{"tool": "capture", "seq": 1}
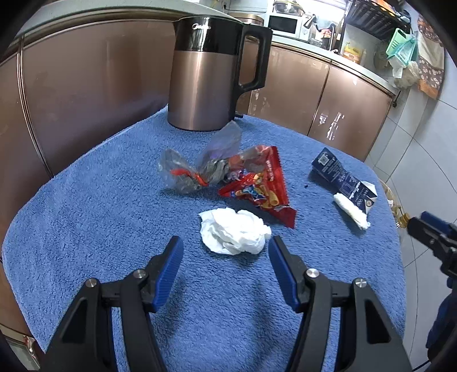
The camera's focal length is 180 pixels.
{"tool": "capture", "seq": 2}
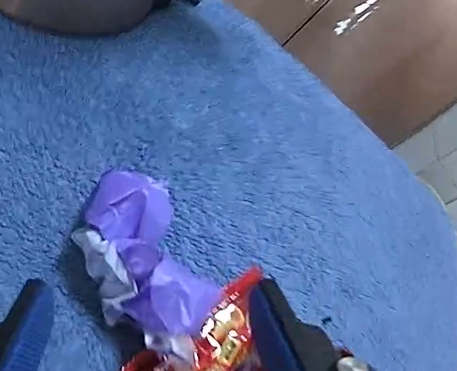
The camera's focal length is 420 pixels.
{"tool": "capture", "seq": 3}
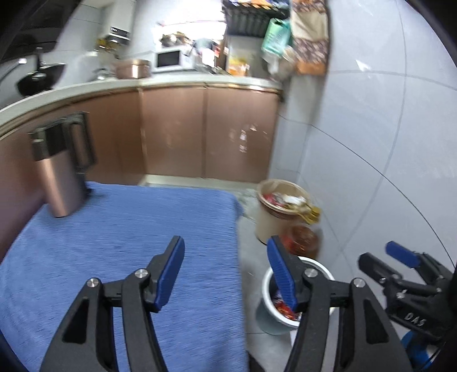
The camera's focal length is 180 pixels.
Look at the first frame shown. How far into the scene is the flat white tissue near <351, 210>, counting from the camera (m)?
Approximately 0.204 metres.

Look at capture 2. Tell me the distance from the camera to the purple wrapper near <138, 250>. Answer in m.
Approximately 0.144 metres.

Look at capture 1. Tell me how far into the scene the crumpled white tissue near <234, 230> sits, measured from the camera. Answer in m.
Approximately 0.156 metres.

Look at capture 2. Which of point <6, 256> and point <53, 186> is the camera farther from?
Point <53, 186>.

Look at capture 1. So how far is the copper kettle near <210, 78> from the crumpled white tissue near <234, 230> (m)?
Approximately 0.275 metres.

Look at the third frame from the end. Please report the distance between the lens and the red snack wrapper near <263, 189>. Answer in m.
Approximately 0.179 metres.

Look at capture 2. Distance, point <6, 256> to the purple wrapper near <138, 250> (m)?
Approximately 0.052 metres.

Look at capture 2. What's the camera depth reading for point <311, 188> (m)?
Approximately 0.284 metres.

